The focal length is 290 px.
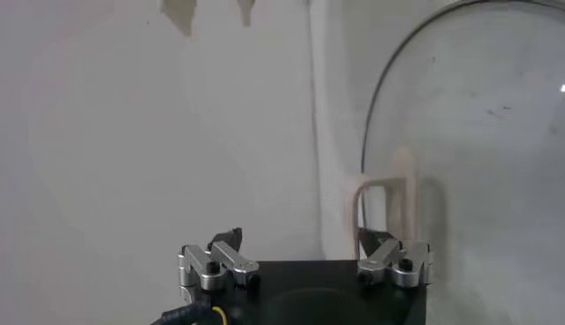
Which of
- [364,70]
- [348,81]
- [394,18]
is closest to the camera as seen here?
[394,18]

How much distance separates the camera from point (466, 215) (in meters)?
0.18

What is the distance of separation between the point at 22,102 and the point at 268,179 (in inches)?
19.75

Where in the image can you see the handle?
(388, 189)

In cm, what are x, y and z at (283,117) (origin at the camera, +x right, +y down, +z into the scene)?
(-0.3, -9.8, 60.5)

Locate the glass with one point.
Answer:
(477, 133)

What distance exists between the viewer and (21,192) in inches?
22.66

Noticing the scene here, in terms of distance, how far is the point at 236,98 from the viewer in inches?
23.30

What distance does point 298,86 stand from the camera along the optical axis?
0.60m

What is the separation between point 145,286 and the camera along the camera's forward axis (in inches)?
24.48

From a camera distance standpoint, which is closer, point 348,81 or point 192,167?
point 348,81

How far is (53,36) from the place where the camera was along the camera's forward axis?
1.788 feet

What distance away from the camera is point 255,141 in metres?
0.61

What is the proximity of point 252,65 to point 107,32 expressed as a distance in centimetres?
28.5

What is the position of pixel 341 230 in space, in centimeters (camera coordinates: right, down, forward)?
(9.2, 10.8, 47.9)

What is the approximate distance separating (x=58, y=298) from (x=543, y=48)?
0.83 m

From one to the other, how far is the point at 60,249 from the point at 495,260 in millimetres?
739

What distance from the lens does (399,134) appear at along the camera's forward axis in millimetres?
257

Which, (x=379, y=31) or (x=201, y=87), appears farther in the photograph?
(x=201, y=87)
